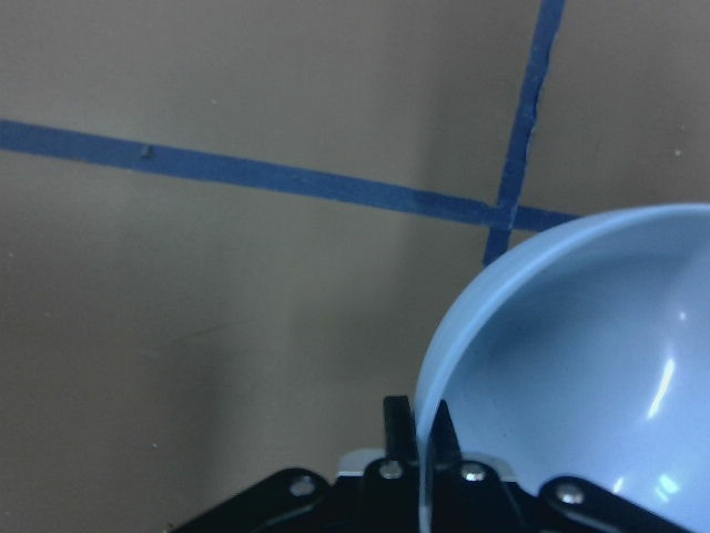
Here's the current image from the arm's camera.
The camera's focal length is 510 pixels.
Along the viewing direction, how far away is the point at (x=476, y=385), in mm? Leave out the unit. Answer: 184
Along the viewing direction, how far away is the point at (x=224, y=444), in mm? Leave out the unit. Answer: 207
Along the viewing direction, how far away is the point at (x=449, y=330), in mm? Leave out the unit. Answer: 156
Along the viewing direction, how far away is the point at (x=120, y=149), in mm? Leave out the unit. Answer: 177
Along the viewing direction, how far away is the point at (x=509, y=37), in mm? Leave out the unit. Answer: 195
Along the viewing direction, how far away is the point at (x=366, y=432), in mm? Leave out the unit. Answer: 218
